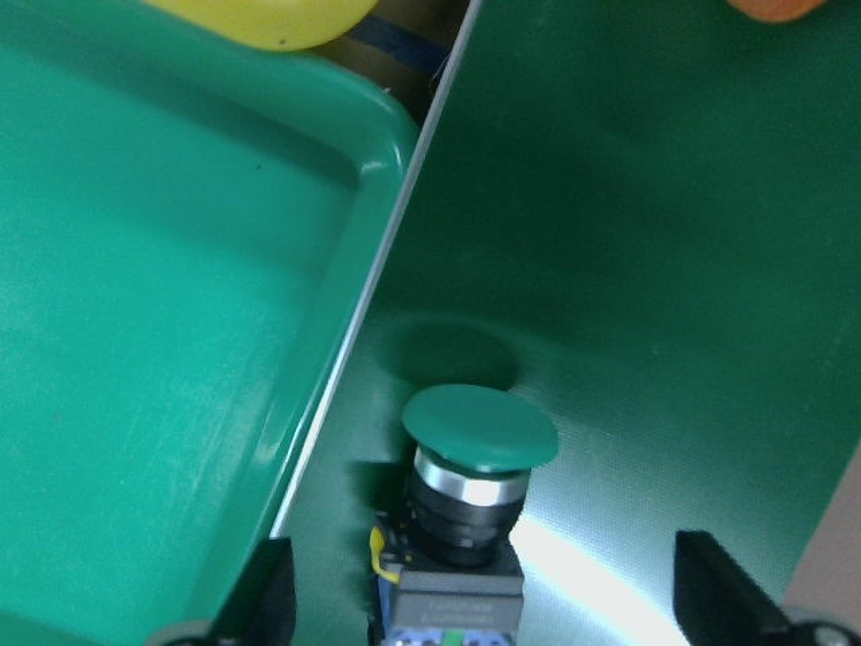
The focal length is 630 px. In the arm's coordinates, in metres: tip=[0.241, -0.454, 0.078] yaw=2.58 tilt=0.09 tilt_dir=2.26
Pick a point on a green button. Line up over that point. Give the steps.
Green button: at (489, 431)
Spot straight below the gripper: (479, 548)
Gap right in the image ≈ 0.002 m
Gap up in the image ≈ 0.032 m
Image right, in the arm's axes = (cos(yaw), sin(yaw)) = (cos(2.58), sin(2.58)) = (-0.846, 0.533)
Image up, in the arm's axes = (-sin(yaw), cos(yaw)) = (-0.533, -0.846)
Move = gap right × image right + gap up × image up = 0.002 × (-0.846, 0.533) + 0.032 × (-0.533, -0.846) = (-0.019, -0.026) m
Target = tip + move = (0.241, -0.454) + (-0.019, -0.026) = (0.222, -0.480) m
Distance to move = √((-0.019)² + (-0.026)²) = 0.032 m
Lined up already (within 0.02 m)? 0.032 ≥ 0.02, so no
